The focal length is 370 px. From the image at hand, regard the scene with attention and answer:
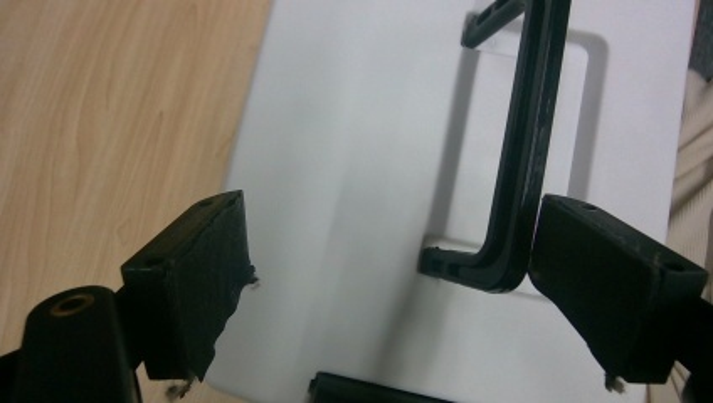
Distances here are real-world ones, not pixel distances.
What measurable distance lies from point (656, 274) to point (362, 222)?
100 millimetres

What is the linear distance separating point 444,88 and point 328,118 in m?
0.05

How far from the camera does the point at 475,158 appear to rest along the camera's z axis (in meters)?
0.15

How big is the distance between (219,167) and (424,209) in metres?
0.21

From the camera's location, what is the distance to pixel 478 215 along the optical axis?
0.15 metres

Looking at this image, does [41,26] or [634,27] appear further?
[41,26]

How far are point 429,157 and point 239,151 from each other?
81 mm

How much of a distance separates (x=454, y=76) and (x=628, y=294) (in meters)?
0.12

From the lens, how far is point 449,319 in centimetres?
14.3

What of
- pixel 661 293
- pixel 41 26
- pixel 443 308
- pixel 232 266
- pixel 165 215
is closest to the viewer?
pixel 661 293

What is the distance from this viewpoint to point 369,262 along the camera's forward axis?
0.483ft

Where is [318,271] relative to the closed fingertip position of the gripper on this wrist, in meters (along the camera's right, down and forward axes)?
(-0.025, 0.021, 0.034)

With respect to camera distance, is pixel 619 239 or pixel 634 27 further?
pixel 634 27

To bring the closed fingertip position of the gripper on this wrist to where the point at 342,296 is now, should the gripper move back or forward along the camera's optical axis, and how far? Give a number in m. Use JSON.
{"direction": "forward", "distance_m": 0.032}

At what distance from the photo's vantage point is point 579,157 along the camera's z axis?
162 mm

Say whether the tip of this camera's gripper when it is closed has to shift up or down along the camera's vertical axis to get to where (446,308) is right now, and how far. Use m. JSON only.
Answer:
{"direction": "down", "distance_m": 0.035}

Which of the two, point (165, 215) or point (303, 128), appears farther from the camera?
point (165, 215)

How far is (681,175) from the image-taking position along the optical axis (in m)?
0.32

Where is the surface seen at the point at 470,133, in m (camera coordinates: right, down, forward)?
(0.048, -0.029, 0.155)

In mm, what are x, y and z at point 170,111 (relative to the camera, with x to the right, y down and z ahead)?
(-157, -76, 306)

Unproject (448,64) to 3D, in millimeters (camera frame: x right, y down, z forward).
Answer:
(40, -60, 159)

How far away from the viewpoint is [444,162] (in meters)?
0.15

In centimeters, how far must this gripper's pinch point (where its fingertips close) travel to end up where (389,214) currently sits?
3.6

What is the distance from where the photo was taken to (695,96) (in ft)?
1.04

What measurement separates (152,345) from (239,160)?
0.10 metres

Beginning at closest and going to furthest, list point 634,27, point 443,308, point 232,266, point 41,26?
point 232,266, point 443,308, point 634,27, point 41,26

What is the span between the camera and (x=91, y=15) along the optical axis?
319 mm
